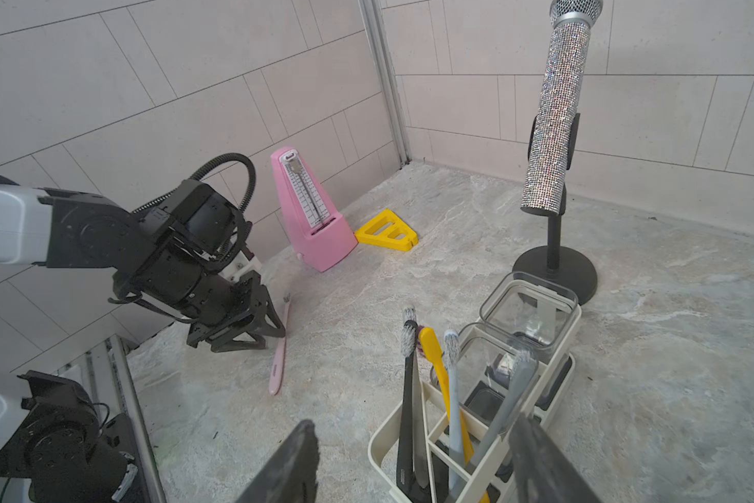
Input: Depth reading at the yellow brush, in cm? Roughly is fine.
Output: about 25 centimeters
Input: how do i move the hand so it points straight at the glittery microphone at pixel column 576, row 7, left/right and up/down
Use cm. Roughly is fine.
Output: right by 16 centimeters, up by 13 centimeters
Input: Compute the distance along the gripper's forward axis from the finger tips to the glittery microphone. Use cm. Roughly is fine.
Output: about 35 centimeters
